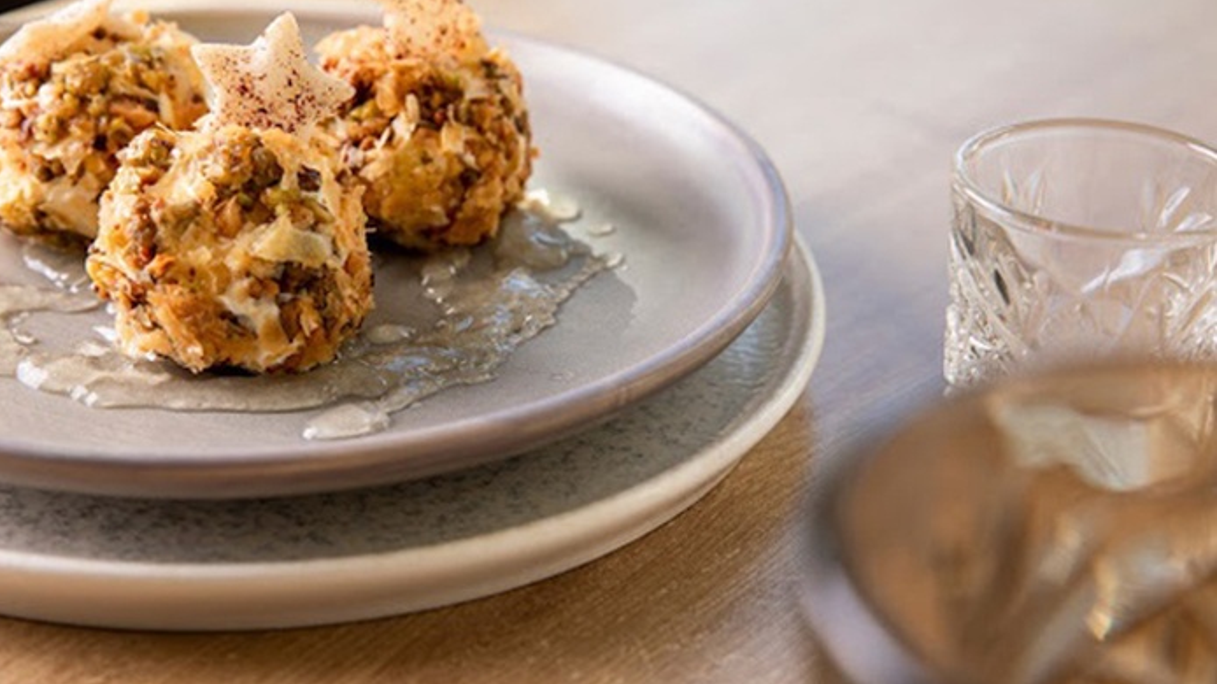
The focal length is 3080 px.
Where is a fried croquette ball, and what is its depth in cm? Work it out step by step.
Pixel: (239, 221)
Endpoints: (207, 369), (284, 14)
Size in the image = √((284 − 207)² + (369 − 14)²) = 363 px
True size ≈ 6.9 cm
Depth = focal length × true size ÷ size in the image = 3080 × 6.9 ÷ 363 = 58.5 cm
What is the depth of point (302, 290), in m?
0.584
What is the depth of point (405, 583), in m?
0.534
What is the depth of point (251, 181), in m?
0.583
